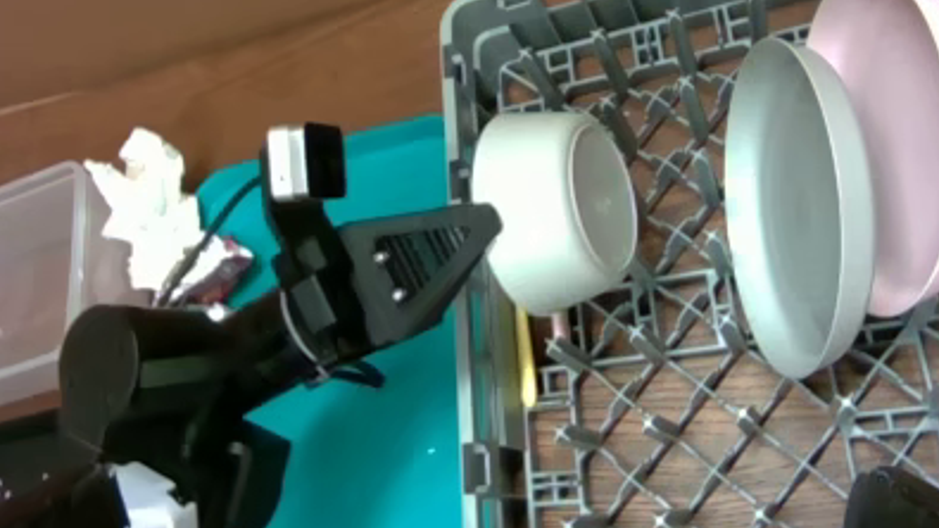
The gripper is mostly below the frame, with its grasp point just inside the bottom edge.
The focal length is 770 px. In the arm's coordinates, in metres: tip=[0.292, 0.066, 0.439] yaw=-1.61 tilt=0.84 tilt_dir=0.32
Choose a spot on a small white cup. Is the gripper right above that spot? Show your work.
Small white cup: at (550, 167)
Going straight down, the gripper lands at: (739, 498)
Offset right in the picture ≈ -0.065 m
Offset up in the picture ≈ 0.160 m
Picture right, in the arm's axes = (cos(yaw), sin(yaw)) = (cos(-1.61), sin(-1.61)) = (-0.039, -0.999)
Picture up, in the arm's axes = (-sin(yaw), cos(yaw)) = (0.999, -0.039)
Move = offset right × picture right + offset up × picture up = -0.065 × (-0.039, -0.999) + 0.160 × (0.999, -0.039) = (0.162, 0.059) m
Goal = tip + move = (0.292, 0.066) + (0.162, 0.059) = (0.454, 0.125) m
Distance to move = √(0.162² + 0.059²) = 0.172 m
Lined up (within 0.02 m)? 0.172 ≥ 0.02, so no
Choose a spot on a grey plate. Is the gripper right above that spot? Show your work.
Grey plate: at (799, 165)
Going straight down, the gripper lands at: (739, 498)
Offset right in the picture ≈ 0.056 m
Offset up in the picture ≈ 0.176 m
Picture right, in the arm's axes = (cos(yaw), sin(yaw)) = (cos(-1.61), sin(-1.61)) = (-0.039, -0.999)
Picture up, in the arm's axes = (-sin(yaw), cos(yaw)) = (0.999, -0.039)
Move = offset right × picture right + offset up × picture up = 0.056 × (-0.039, -0.999) + 0.176 × (0.999, -0.039) = (0.174, -0.063) m
Goal = tip + move = (0.292, 0.066) + (0.174, -0.063) = (0.466, 0.003) m
Distance to move = √(0.174² + (-0.063)²) = 0.185 m
Lined up (within 0.02 m)? 0.185 ≥ 0.02, so no
